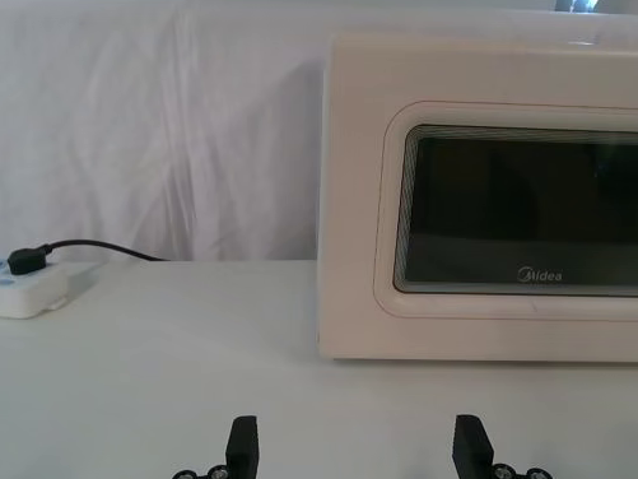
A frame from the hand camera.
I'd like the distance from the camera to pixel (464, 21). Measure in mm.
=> ~627 mm
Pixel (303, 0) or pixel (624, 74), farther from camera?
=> pixel (303, 0)
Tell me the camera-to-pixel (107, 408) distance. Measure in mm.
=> ~356 mm
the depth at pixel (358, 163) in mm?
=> ~342 mm
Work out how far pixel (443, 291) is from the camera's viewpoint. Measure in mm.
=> ~384 mm
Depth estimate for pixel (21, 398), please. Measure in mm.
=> ~366 mm
